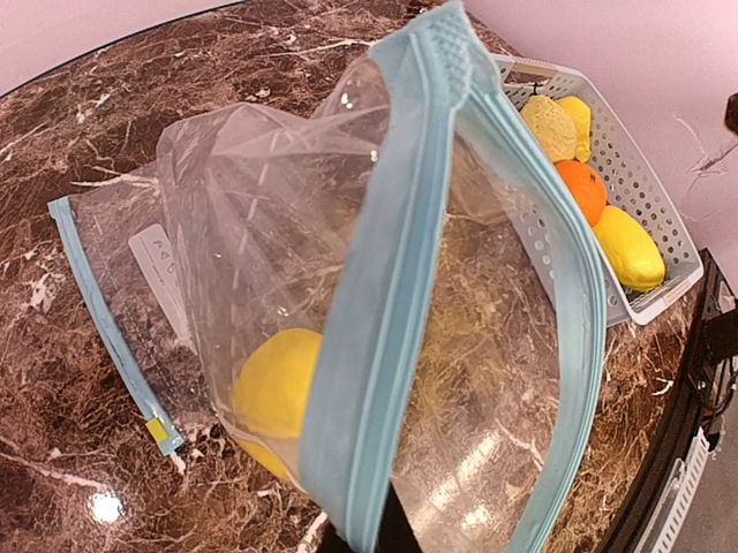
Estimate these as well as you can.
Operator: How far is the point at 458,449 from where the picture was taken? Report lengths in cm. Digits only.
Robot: 26.4
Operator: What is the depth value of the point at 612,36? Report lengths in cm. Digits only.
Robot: 46.1
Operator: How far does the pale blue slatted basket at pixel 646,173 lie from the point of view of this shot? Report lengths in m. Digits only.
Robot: 0.373
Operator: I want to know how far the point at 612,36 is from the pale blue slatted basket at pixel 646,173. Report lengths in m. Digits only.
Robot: 0.287
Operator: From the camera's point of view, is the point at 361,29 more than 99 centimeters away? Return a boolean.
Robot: false
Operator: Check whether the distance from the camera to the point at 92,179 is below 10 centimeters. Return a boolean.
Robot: false
